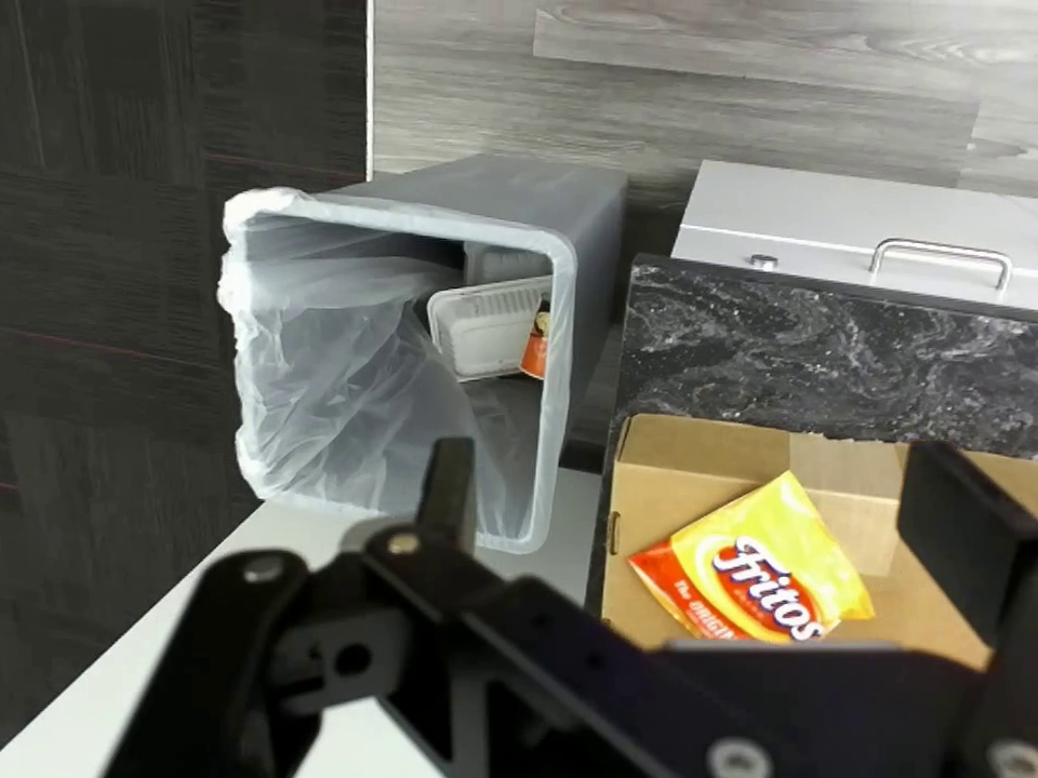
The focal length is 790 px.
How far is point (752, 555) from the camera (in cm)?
54.3
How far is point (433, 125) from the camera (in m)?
1.52
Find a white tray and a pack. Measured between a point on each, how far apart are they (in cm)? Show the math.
White tray: at (490, 330), depth ≈ 119.8 cm
Pack: at (766, 555), depth ≈ 53.9 cm
Offset in the image plane ≈ 30.9 cm
Depth offset = 119.8 - 53.9 = 65.9 cm
Straight-line distance = sqrt(offset in the image plane^2 + depth offset^2) = sqrt(30.9^2 + 65.9^2) = 72.8 cm
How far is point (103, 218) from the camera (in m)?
1.77
